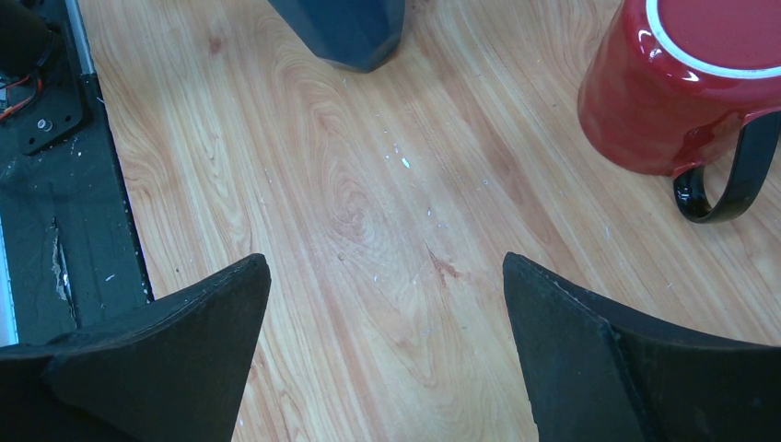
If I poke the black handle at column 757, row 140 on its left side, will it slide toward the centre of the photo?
No.
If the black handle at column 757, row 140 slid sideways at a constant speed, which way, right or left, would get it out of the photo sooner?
Right.
